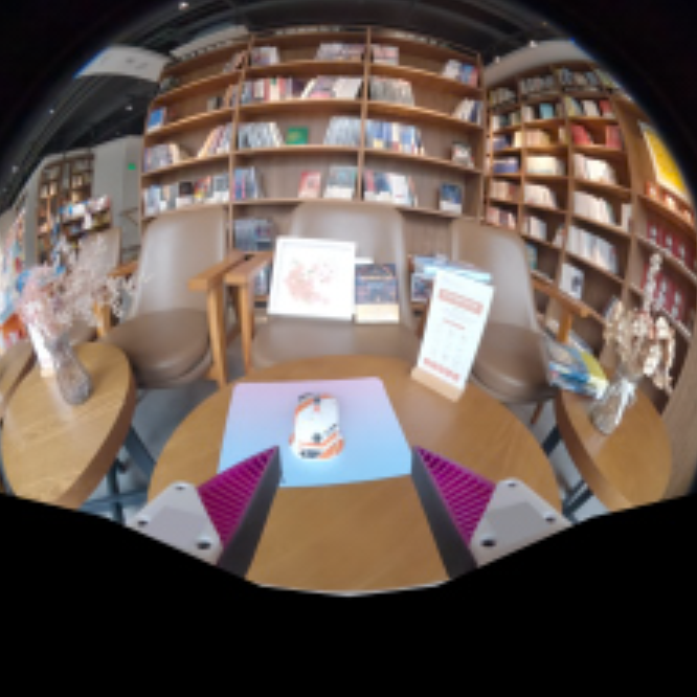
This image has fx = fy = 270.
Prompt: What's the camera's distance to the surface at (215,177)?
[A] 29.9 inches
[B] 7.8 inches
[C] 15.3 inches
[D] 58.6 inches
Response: D

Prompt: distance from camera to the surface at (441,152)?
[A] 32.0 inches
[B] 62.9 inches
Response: B

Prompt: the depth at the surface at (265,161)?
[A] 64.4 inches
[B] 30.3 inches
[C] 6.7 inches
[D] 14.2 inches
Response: A

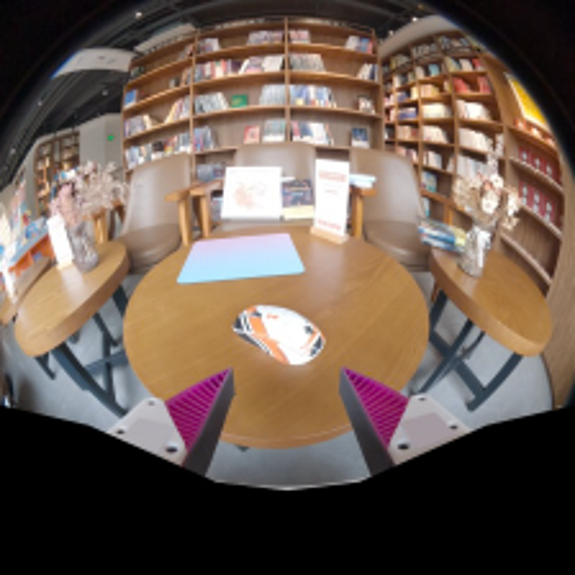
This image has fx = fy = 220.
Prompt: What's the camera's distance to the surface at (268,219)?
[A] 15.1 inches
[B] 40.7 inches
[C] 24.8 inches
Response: B

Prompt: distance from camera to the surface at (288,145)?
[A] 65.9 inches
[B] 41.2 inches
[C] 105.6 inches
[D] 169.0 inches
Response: B

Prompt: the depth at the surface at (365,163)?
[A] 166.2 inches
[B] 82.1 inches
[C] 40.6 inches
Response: C

